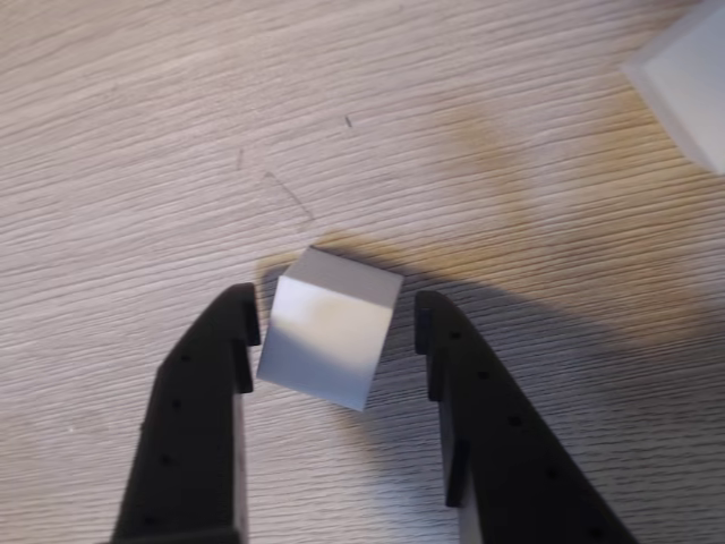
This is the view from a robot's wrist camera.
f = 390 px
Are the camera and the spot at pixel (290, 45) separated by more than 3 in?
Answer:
yes
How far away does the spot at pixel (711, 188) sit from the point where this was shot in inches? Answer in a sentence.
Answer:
The spot at pixel (711, 188) has a depth from the camera of 4.1 in.
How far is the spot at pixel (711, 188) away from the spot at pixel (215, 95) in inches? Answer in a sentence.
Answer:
In the real scene, the spot at pixel (711, 188) and the spot at pixel (215, 95) are separated by 5.5 in, point to point.
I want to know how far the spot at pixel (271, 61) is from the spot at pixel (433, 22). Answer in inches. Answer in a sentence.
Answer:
The straight-line distance between the spot at pixel (271, 61) and the spot at pixel (433, 22) is 1.8 in.
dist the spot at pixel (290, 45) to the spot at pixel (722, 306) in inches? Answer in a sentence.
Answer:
The segment joining the spot at pixel (290, 45) and the spot at pixel (722, 306) has a length of 5.6 in.
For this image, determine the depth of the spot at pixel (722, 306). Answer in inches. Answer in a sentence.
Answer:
The camera sees the spot at pixel (722, 306) at a depth of 4.4 in.
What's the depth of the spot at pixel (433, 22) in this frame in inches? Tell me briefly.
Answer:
The spot at pixel (433, 22) sits 4.1 in from the camera.
